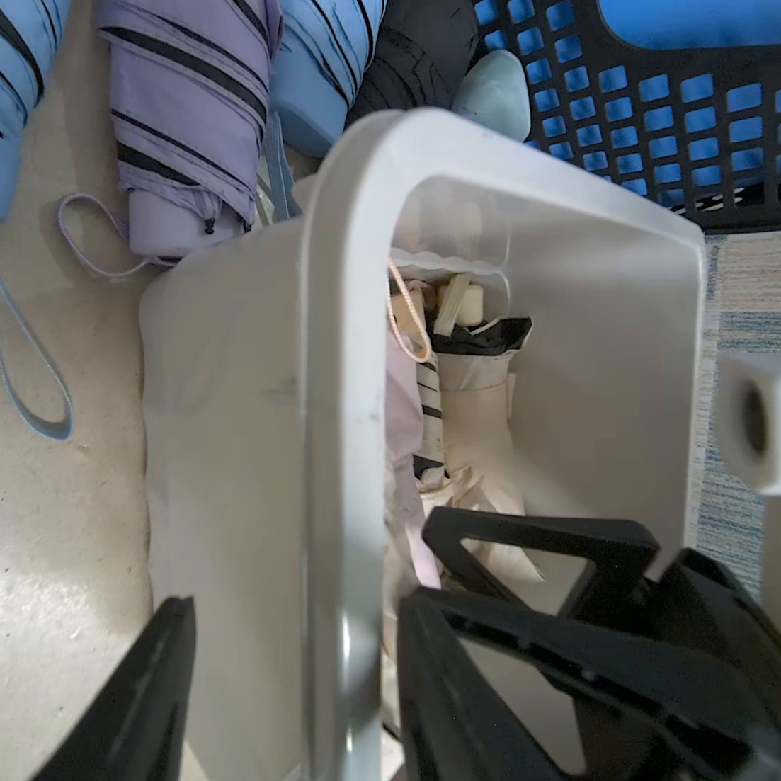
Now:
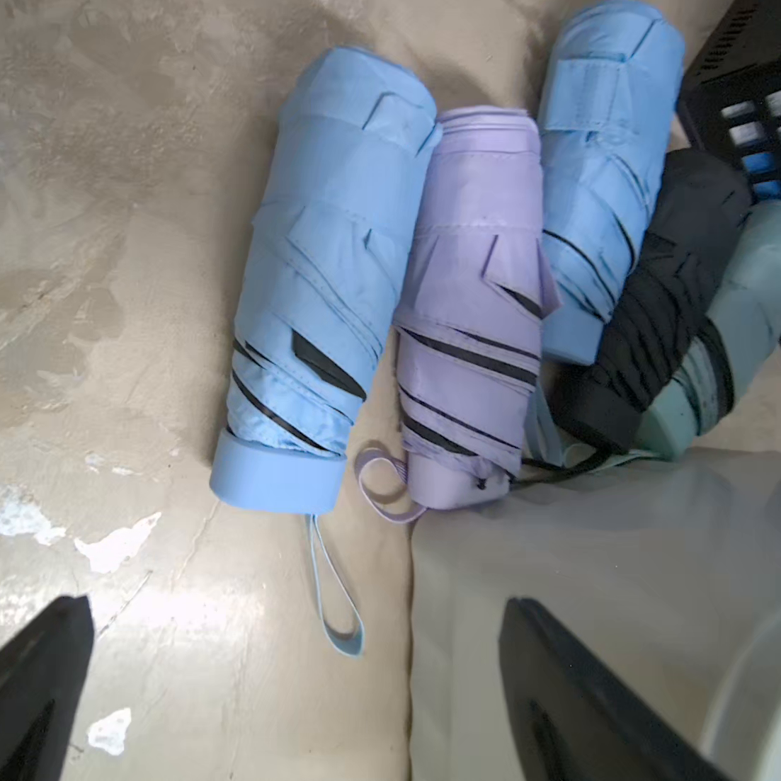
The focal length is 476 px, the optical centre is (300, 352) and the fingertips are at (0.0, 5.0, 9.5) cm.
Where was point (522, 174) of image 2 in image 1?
out of view
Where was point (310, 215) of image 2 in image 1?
out of view
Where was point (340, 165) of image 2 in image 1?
out of view
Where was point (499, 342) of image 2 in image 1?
[212, 42]
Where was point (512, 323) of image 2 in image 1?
[227, 24]
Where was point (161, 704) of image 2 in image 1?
out of view
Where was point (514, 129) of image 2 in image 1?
out of view
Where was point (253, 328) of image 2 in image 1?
out of view
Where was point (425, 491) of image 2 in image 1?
[145, 235]
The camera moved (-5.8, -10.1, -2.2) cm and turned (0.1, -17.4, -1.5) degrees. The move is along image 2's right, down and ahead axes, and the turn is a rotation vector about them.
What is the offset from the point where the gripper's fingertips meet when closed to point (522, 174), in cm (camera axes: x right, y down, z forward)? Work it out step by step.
In image 1: out of view, so can't triangulate
Depth ≈ 19.3 cm
Right of the camera ≈ 9.1 cm
Down from the camera ≈ -6.8 cm
Offset = (right, down, depth) − fingertips = (9.1, -6.8, 19.3) − (0.0, 5.0, 9.5) = (9.1, -11.8, 9.8) cm
Between the fingers? no
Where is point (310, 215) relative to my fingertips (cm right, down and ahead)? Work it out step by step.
In image 1: out of view, so can't triangulate
Depth ≈ 16.1 cm
Right of the camera ≈ 0.3 cm
Down from the camera ≈ -4.3 cm
Offset = (right, down, depth) − fingertips = (0.3, -4.3, 16.1) − (0.0, 5.0, 9.5) = (0.3, -9.3, 6.6) cm
Between the fingers? no
